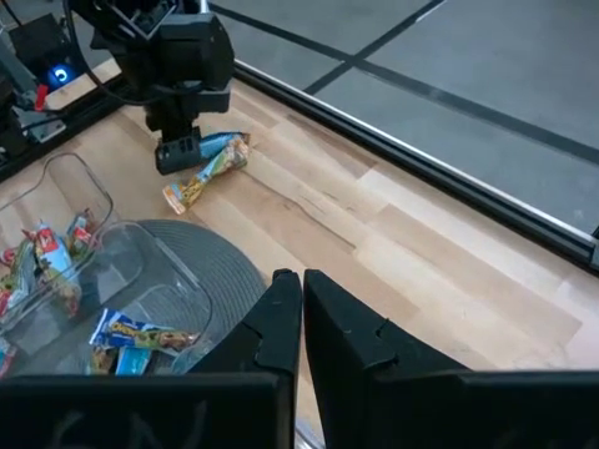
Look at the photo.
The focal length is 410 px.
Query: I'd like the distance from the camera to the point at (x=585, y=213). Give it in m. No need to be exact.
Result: 1.42m.
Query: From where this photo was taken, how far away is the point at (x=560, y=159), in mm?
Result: 1580mm.
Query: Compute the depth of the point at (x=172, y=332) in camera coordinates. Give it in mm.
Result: 400mm.
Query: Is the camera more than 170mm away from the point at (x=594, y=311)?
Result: Yes.
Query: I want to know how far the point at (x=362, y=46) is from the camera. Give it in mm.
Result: 2228mm.
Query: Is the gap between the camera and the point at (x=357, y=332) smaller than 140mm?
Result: Yes.
